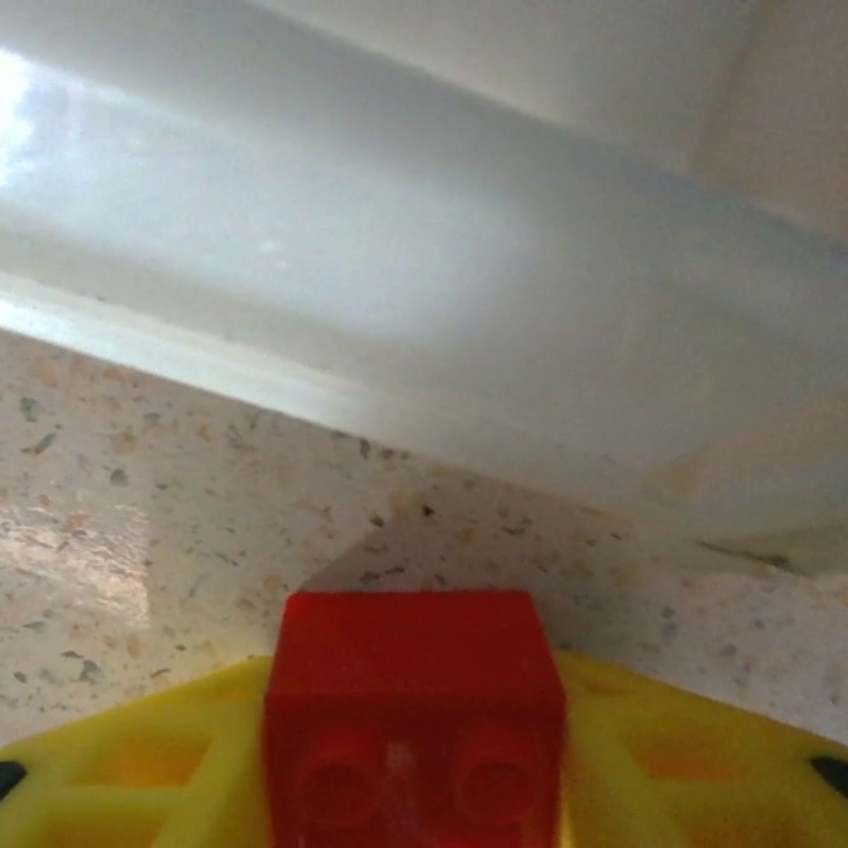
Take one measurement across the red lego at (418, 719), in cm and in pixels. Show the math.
Real span ≈ 3.1 cm
Edges: (265, 719), (566, 719)
Span in pixels = 566 − 265 = 301 px
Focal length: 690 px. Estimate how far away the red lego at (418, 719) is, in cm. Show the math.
Depth = focal length × real span / span in pixels = 690 × 3.1 / 301 = 7.1 cm
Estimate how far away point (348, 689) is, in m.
0.071
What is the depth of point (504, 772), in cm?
7.0
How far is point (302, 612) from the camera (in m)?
0.085
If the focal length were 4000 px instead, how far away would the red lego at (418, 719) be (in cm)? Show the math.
Depth = focal length × real span / span in pixels = 4000 × 3.1 / 301 = 41.2 cm
